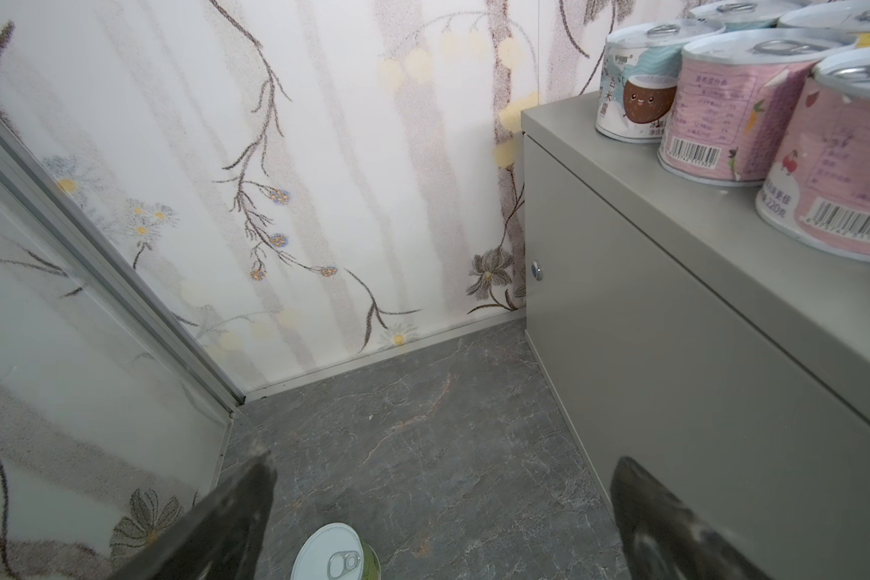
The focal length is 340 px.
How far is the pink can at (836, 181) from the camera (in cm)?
14.3
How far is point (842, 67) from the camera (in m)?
0.15
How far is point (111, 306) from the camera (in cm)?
44.0
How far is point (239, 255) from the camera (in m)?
0.48
